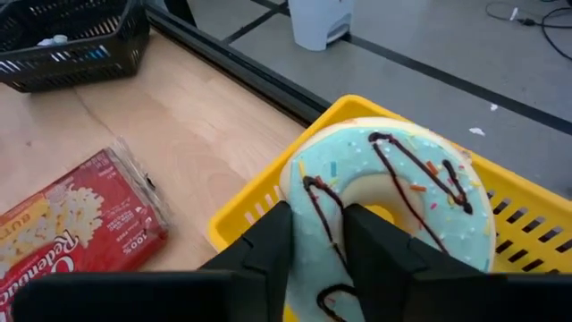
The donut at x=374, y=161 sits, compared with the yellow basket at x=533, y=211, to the left in the photo.
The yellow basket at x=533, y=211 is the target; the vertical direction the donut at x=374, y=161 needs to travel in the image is down.
